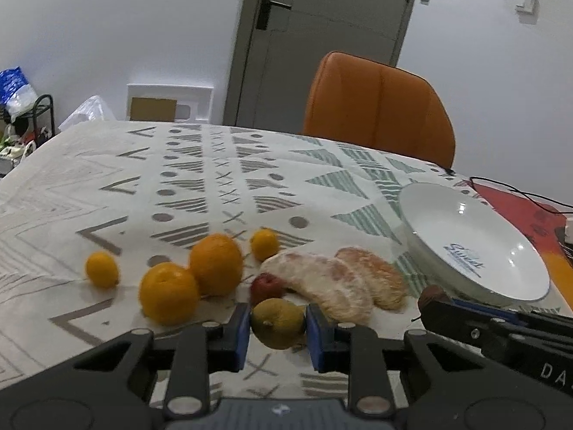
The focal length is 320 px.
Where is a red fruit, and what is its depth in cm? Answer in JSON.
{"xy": [267, 286], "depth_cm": 21.6}
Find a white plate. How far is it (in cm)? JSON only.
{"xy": [459, 239], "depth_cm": 35.3}
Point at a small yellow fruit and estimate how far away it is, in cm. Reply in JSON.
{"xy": [101, 266], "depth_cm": 19.5}
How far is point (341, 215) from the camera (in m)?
0.332
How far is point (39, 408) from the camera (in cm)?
4.7
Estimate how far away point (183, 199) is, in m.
0.300
